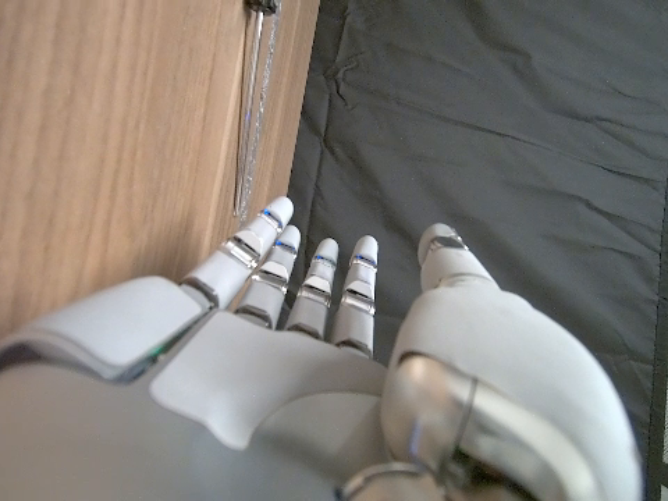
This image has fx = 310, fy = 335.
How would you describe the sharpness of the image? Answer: Somewhat soft and grainy
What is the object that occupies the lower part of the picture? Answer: A white robotic hand
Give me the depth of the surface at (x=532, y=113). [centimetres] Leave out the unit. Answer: 65.5
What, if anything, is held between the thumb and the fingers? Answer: Nothing is held between the thumb and the fingers.
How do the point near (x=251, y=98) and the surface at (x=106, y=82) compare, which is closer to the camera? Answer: surface at (x=106, y=82)
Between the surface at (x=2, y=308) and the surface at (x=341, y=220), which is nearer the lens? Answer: surface at (x=2, y=308)
